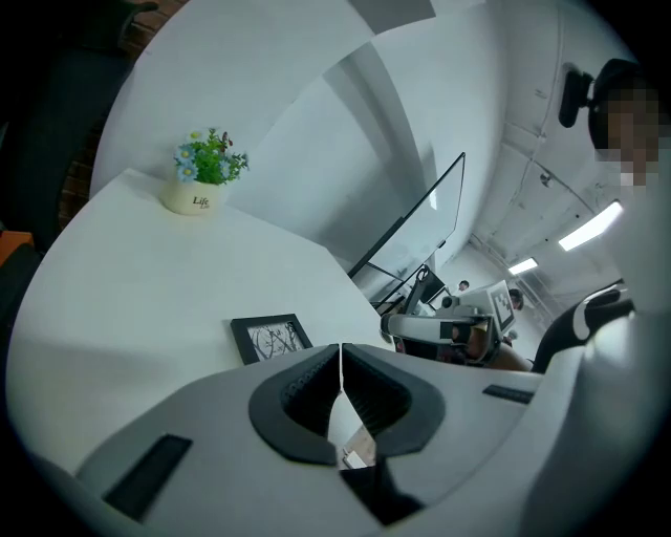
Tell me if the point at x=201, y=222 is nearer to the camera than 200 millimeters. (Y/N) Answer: N.
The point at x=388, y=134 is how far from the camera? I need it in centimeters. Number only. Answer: 69.9
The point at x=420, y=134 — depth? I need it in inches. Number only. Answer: 24.5
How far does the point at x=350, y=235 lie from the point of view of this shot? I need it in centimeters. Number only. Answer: 114.1
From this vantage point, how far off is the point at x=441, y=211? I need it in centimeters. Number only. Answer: 104.8
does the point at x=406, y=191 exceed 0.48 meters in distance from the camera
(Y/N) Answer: Y.
